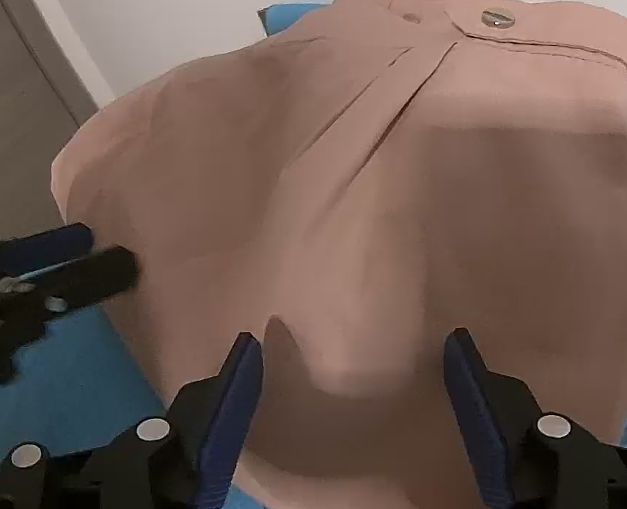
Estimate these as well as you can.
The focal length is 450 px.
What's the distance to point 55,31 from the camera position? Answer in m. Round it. Around 0.84 m.
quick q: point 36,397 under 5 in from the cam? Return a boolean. False
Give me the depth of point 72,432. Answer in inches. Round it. The depth is 7 in.
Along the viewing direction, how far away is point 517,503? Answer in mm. Estimated at 61 mm.
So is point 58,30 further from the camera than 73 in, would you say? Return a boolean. False
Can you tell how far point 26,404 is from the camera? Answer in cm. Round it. The depth is 20 cm.
